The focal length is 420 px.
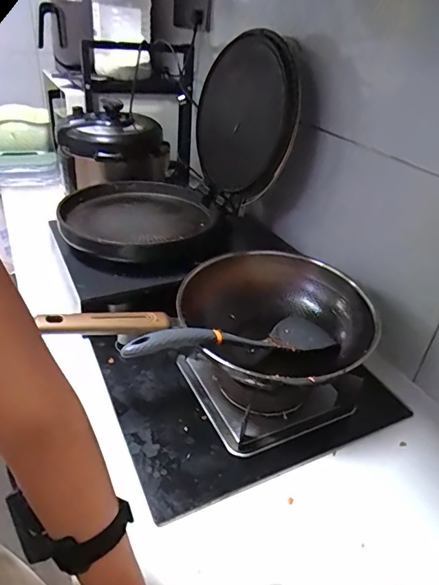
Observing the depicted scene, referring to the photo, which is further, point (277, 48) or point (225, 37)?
point (225, 37)

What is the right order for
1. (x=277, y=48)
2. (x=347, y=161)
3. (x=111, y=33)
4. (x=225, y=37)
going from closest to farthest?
(x=277, y=48) → (x=347, y=161) → (x=225, y=37) → (x=111, y=33)

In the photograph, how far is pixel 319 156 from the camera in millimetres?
927

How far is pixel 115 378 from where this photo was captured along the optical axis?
2.280ft

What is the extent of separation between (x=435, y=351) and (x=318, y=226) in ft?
1.467

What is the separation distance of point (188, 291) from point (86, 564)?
46.4 cm

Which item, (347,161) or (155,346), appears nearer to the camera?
(155,346)

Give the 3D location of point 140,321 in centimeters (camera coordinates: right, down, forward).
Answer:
(-10.8, 3.9, 58.4)

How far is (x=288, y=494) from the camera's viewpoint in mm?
565

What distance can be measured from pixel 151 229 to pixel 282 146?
0.312m

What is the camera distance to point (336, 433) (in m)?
0.652

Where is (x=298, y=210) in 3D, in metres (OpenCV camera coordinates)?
(0.201, -0.208, 1.074)

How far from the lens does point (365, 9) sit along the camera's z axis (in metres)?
0.678

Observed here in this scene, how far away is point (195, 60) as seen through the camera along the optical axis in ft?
3.931

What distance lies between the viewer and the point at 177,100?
4.188 ft

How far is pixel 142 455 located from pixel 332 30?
80.8 cm

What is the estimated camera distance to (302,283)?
0.768 m

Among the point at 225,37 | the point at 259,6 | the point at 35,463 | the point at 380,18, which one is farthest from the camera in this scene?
the point at 225,37

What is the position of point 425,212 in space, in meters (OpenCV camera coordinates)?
(0.379, -0.147, 0.781)

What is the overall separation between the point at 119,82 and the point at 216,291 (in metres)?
0.814

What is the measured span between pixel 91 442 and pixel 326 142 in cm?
75.8

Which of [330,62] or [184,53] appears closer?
[330,62]

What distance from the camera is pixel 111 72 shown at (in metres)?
1.228
